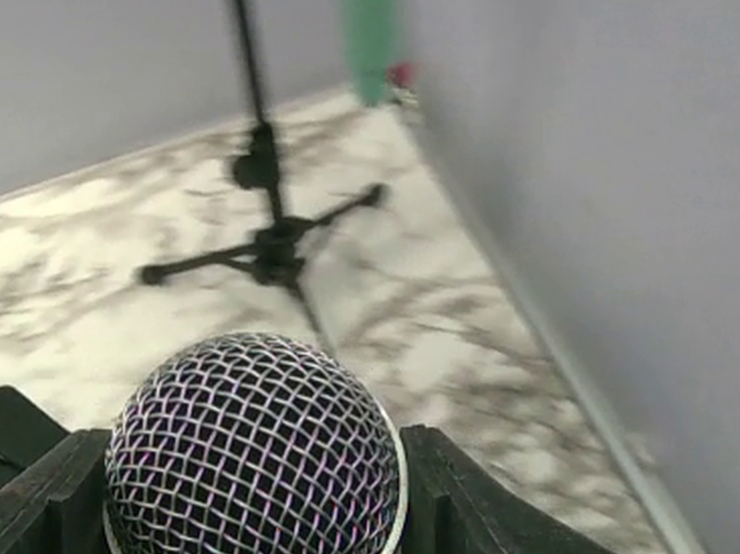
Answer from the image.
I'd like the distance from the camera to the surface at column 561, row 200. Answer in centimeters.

54.9 centimeters

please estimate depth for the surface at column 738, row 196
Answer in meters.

0.389 meters

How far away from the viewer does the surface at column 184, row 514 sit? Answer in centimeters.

10.7 centimeters

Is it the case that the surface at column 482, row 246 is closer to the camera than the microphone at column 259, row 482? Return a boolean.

false

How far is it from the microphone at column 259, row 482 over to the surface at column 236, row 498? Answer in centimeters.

0.4 centimeters

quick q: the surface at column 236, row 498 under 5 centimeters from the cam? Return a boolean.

false

